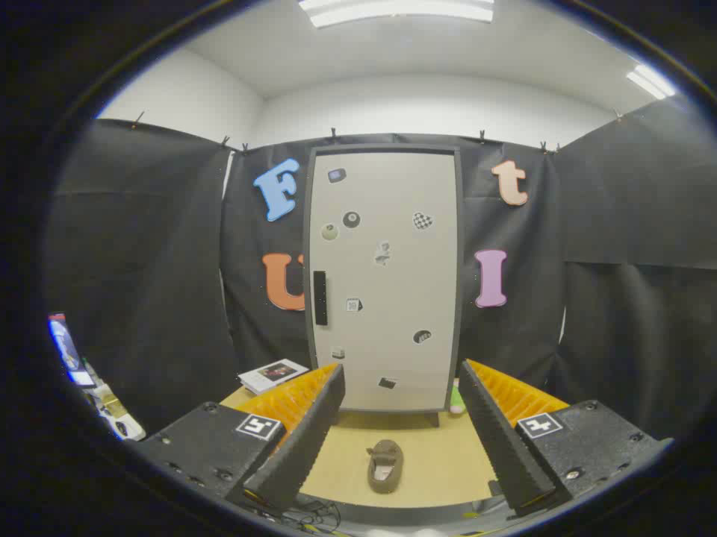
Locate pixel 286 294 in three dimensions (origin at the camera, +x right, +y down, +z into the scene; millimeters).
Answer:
(-350, 137, 1139)

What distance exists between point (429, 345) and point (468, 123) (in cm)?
138.5

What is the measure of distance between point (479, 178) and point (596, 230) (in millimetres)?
650

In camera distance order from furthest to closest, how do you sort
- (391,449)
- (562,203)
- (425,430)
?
(562,203), (425,430), (391,449)

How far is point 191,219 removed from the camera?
103.7 cm

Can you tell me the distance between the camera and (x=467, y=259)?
1.053 m

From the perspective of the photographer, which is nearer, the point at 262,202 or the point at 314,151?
the point at 314,151

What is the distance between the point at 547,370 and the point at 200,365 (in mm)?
1893

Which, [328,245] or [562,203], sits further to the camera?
[562,203]

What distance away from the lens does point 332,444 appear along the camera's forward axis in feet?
1.809

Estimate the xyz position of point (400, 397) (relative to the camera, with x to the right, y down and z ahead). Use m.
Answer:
(0.105, 0.417, 0.590)

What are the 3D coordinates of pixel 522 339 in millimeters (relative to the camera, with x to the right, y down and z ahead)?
(830, 422, 1002)

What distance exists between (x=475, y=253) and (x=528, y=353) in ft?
2.267

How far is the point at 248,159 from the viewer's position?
1.249 meters

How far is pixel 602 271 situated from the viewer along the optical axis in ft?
2.168

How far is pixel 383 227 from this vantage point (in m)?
0.574

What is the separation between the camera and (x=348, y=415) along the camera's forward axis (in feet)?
2.380

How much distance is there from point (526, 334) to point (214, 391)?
171.6 cm

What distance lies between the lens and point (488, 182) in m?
1.024

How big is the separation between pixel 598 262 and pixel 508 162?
0.739 meters

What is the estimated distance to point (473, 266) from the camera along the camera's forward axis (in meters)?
1.048

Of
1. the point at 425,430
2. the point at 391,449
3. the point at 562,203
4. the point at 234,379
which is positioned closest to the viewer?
the point at 391,449
